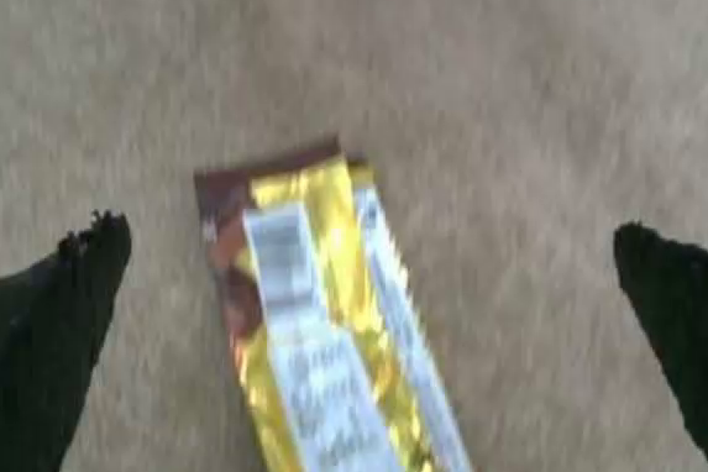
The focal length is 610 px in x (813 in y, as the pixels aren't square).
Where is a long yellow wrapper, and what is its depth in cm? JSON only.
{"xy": [352, 399], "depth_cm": 21.3}
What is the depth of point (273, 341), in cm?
21.5
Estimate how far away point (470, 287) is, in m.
0.25
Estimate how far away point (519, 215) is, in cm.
27.4
